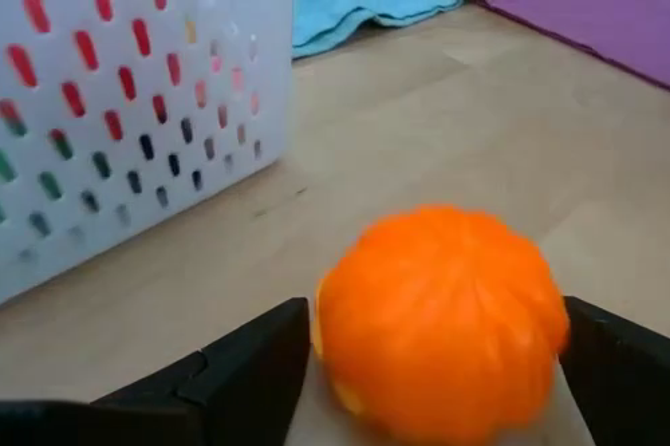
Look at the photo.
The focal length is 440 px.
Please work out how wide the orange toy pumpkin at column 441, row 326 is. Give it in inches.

1.9

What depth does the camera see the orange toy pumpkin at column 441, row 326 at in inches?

2.9

